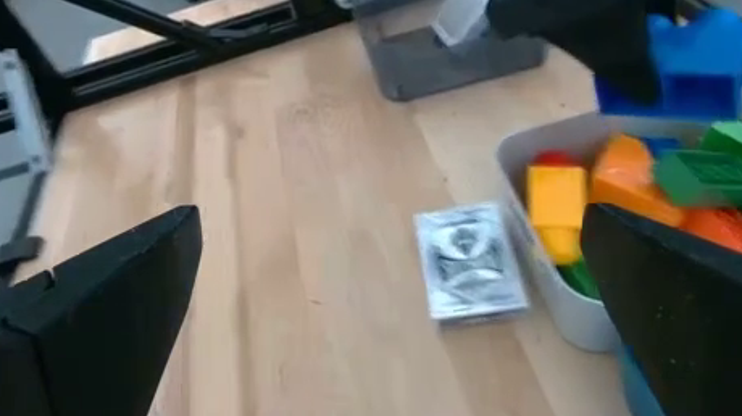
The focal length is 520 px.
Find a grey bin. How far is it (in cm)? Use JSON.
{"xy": [421, 68], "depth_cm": 52.5}
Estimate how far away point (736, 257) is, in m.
0.077
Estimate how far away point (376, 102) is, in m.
0.560
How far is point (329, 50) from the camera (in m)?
0.653
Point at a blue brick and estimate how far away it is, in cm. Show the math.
Position in the image: (697, 50)
Opposite edges: (672, 24), (672, 118)
Size in the image = 118 - 24 = 94 px
Real size ~ 4.9 cm
Distance = focal length * real size / size in the image = 520 * 4.9 / 94 = 27.1 cm
